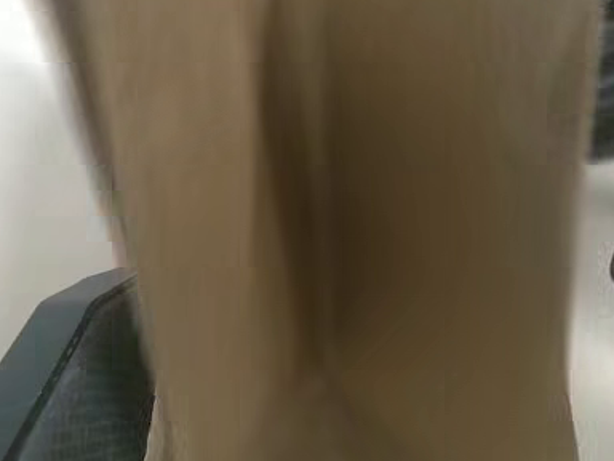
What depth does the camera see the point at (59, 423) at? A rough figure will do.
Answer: 6cm
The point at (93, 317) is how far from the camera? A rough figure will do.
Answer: 7cm
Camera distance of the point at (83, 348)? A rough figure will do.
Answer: 7cm
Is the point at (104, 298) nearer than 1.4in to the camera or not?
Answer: No
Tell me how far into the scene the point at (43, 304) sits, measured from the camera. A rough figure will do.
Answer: 8cm
